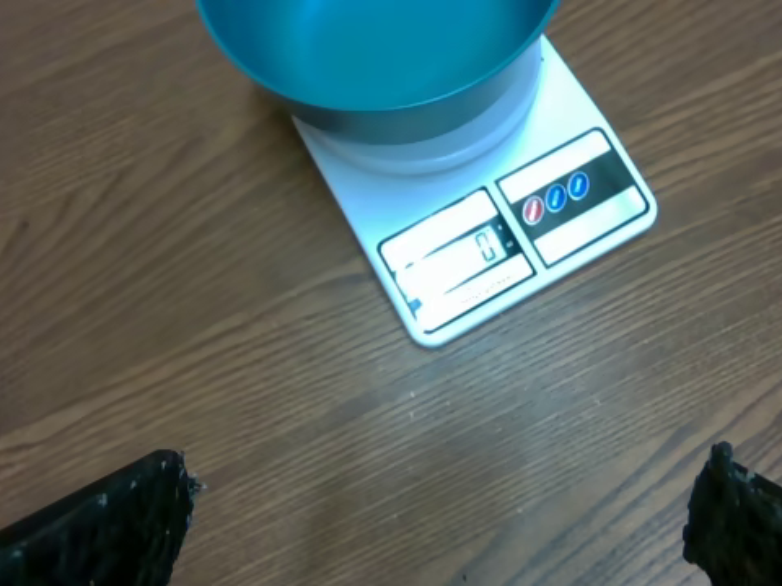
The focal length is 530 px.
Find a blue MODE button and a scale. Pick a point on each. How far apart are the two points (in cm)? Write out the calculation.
Blue MODE button: at (579, 179), depth ~ 28.7 cm
Scale: at (484, 209), depth ~ 28.3 cm
Gap across the image ~ 5.4 cm
Depth gap = 28.7 - 28.3 = 0.4 cm
Total distance = sqrt(gap across the image**2 + depth gap**2) = sqrt(5.4**2 + 0.4**2) = 5.4 cm
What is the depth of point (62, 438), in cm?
28.4
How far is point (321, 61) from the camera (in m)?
0.29
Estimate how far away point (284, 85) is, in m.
0.27
